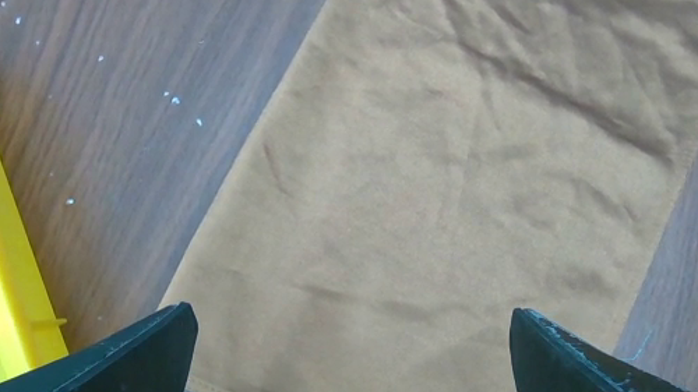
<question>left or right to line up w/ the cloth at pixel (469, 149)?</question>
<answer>Right</answer>
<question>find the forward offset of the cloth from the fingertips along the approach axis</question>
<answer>0.168 meters</answer>
